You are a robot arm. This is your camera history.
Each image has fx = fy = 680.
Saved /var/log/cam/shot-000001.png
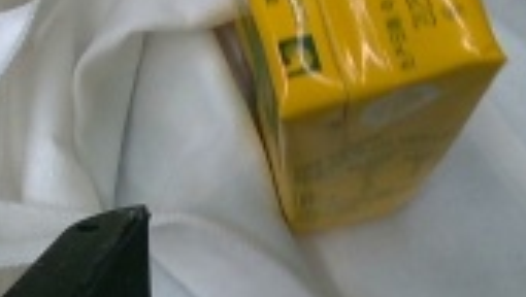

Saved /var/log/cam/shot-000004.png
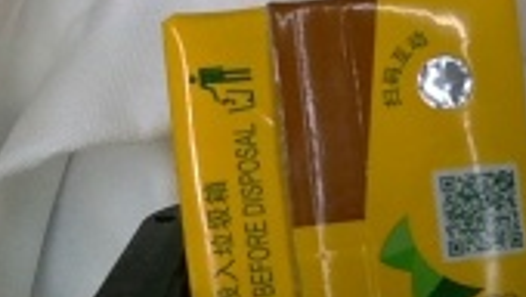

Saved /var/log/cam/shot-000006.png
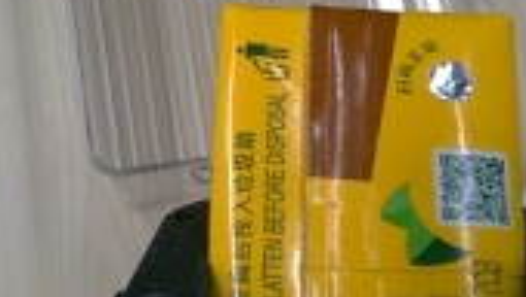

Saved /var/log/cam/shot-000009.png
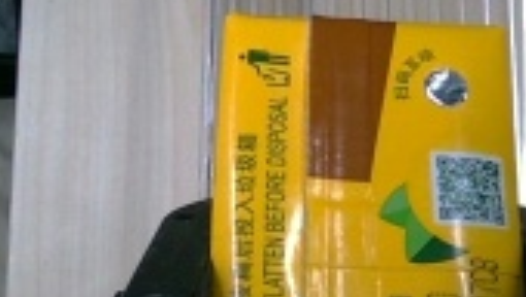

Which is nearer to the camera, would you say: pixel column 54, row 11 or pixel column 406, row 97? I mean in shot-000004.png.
Pixel column 406, row 97
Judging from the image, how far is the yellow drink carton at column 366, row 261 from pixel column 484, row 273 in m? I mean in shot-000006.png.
0.015 m
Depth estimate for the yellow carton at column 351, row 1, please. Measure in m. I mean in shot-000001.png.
0.117 m
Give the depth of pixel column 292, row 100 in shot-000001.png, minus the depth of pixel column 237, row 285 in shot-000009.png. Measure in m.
0.032 m
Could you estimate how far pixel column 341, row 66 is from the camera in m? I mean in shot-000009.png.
0.086 m
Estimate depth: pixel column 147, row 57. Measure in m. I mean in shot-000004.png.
0.150 m
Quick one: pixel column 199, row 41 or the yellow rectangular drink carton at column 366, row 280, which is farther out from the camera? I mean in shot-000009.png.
Pixel column 199, row 41
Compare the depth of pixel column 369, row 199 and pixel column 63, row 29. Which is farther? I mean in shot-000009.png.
Pixel column 63, row 29
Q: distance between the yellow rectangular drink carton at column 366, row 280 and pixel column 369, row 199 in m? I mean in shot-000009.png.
0.010 m
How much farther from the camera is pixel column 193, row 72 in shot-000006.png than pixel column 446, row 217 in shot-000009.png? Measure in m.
0.241 m
